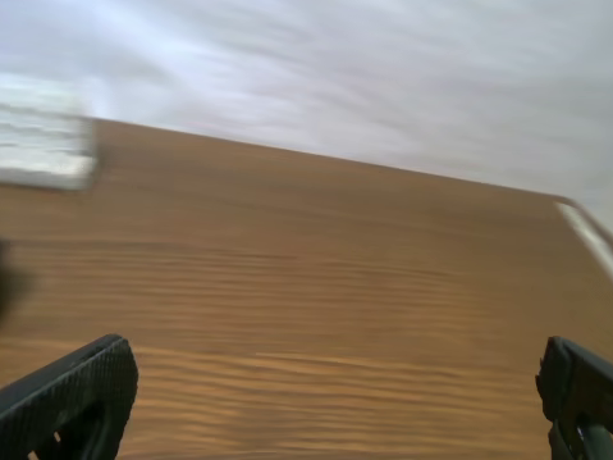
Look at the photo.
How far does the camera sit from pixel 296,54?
55.5cm
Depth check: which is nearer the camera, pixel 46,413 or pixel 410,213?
pixel 46,413
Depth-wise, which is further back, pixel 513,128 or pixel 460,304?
pixel 513,128
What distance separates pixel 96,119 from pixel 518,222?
60.4cm
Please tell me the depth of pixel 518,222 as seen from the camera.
58.1cm
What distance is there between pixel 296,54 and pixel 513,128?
34.7cm
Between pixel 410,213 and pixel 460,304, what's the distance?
16.8cm
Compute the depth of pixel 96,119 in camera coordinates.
58.6cm
